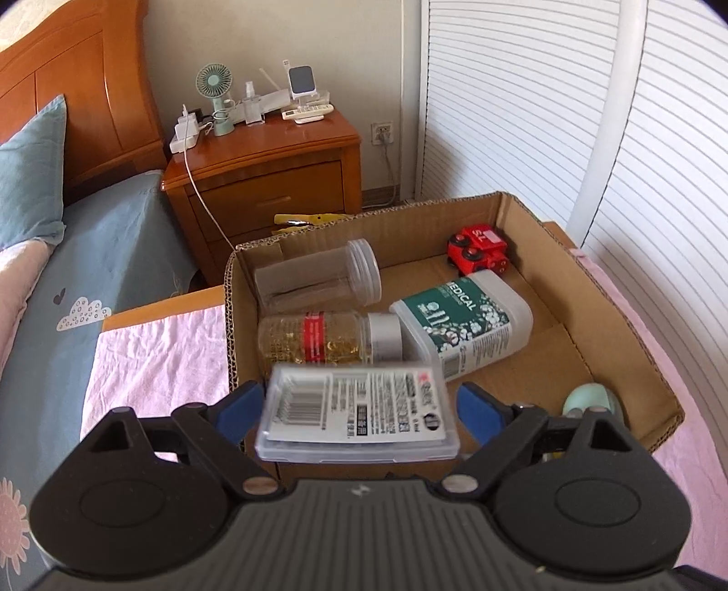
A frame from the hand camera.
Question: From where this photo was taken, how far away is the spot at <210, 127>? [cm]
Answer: 80.6 centimeters

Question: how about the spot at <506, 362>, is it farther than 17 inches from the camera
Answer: No

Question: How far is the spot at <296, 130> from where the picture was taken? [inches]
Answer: 29.8 inches

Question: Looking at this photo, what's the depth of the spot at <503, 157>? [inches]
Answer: 29.4 inches

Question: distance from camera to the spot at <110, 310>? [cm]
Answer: 43.8 centimeters

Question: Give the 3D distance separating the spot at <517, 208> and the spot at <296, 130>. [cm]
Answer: 66.4 centimeters

